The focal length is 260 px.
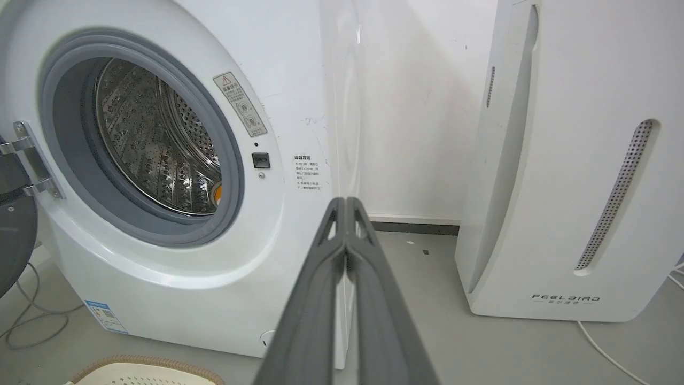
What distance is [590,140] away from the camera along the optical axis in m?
0.399

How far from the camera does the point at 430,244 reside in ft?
2.984

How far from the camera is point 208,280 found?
0.478m

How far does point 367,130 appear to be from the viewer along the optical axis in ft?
2.737

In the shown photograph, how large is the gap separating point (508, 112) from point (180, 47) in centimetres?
50.1

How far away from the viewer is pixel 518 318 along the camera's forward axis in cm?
64.0

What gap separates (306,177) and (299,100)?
94mm

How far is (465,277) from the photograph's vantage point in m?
0.678

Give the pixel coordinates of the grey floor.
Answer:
(427,268)

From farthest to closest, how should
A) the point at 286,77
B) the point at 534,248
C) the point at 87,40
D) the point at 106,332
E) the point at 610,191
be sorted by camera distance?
the point at 106,332, the point at 534,248, the point at 610,191, the point at 87,40, the point at 286,77

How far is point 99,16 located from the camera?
29.9 cm

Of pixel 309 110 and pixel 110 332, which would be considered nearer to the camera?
pixel 309 110

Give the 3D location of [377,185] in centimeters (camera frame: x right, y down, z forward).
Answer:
(12.5, -1.9, 91.6)

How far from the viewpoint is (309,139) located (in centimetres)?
31.1

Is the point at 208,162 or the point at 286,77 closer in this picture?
the point at 286,77

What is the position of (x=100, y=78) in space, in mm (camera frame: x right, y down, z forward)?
(-406, -189, 424)

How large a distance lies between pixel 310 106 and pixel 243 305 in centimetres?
38.6

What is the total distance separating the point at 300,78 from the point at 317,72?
20mm
